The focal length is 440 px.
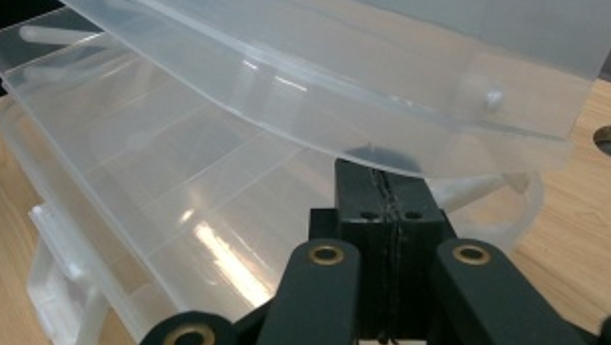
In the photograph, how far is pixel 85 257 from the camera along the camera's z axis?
216 millimetres

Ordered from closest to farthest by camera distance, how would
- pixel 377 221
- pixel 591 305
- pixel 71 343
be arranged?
pixel 377 221 < pixel 71 343 < pixel 591 305

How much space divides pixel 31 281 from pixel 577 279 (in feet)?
1.10

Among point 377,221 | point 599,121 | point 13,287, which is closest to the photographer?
point 377,221

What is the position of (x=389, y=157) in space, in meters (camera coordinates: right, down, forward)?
(0.023, -0.004, 0.117)

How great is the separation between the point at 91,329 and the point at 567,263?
286mm

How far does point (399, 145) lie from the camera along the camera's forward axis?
0.380ft

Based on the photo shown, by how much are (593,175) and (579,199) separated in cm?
3.3

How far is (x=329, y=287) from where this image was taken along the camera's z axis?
0.07 m

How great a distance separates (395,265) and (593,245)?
274 mm

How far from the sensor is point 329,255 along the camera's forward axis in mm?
77

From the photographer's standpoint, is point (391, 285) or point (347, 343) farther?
point (391, 285)

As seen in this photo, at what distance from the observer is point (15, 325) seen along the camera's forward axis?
0.997ft

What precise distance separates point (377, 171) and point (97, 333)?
0.18 meters

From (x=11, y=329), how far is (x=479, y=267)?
1.090 feet

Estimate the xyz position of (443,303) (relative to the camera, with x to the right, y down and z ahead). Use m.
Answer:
(0.023, 0.022, 0.071)

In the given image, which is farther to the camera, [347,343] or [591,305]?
[591,305]

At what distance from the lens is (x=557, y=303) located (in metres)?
0.26

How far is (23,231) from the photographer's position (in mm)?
367

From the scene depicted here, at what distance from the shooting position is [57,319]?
0.766ft

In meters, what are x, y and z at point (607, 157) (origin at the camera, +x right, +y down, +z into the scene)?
(0.252, -0.012, 0.345)

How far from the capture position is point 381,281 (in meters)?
0.09

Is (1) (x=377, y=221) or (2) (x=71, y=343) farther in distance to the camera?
(2) (x=71, y=343)
